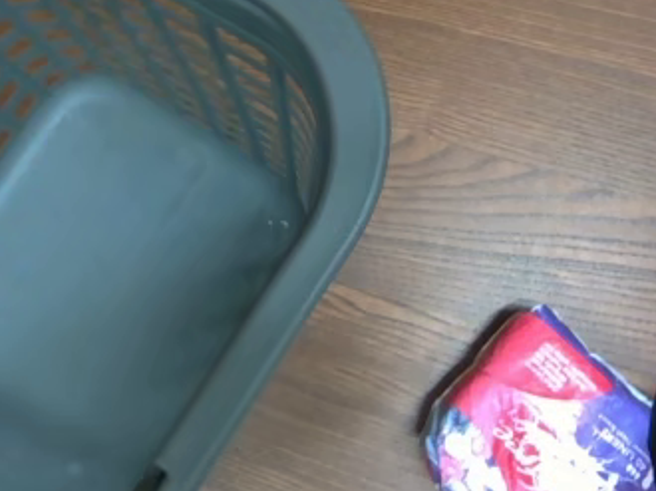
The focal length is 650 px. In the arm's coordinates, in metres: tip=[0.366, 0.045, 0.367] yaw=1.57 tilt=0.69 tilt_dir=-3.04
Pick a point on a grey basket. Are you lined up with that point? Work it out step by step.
Grey basket: at (64, 152)
Where the gripper would land if it went straight down: (343, 336)
Gap right in the image ≈ -0.208 m
Gap up in the image ≈ 0.132 m
Image right, in the arm's axes = (cos(yaw), sin(yaw)) = (cos(1.57), sin(1.57)) = (0.001, 1.000)
Image up, in the arm's axes = (-sin(yaw), cos(yaw)) = (-1.000, 0.001)
Move = gap right × image right + gap up × image up = -0.208 × (0.001, 1.000) + 0.132 × (-1.000, 0.001) = (-0.132, -0.208) m
Goal = tip + move = (0.366, 0.045) + (-0.132, -0.208) = (0.234, -0.163) m
Length of the move = √((-0.132)² + (-0.208)²) = 0.246 m
Lined up (within 0.02 m)? 0.246 ≥ 0.02, so no
